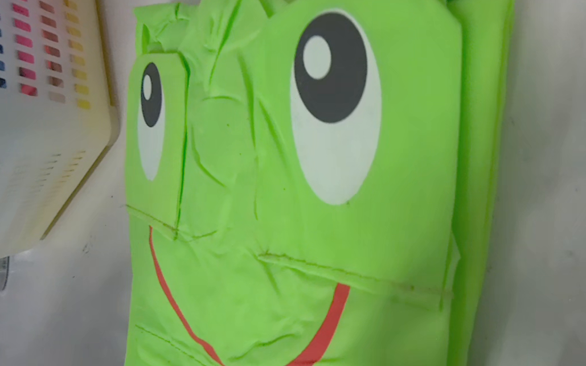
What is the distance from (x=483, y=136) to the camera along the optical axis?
0.279 ft

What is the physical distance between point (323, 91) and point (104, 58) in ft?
0.82

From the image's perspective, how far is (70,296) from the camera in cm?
37.9

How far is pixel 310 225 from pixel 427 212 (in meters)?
0.04

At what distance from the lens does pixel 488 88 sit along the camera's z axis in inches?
3.29

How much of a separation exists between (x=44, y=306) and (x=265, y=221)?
38.8 cm

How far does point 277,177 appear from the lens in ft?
0.45

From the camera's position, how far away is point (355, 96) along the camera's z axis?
0.360 feet

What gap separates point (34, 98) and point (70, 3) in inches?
2.86

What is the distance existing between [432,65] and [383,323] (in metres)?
0.07

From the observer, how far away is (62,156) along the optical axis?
0.30 metres

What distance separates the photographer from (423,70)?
0.306 feet

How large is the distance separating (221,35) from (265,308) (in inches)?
3.94

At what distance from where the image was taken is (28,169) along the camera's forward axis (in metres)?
0.30

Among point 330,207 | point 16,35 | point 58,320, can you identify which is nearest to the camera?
point 330,207

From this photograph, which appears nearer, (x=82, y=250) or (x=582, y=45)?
(x=582, y=45)

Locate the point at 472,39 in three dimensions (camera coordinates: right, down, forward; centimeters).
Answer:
(4.4, -3.2, 8.5)

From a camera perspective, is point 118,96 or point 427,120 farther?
point 118,96

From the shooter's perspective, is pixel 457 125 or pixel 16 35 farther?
pixel 16 35

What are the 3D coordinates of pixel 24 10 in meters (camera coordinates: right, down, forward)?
(-0.159, -0.099, 0.281)

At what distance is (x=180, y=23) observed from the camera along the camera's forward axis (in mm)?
201

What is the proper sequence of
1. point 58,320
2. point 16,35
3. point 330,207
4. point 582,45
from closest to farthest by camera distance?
point 582,45 → point 330,207 → point 16,35 → point 58,320

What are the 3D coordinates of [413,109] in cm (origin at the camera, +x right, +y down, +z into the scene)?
(3.2, -1.8, 9.6)
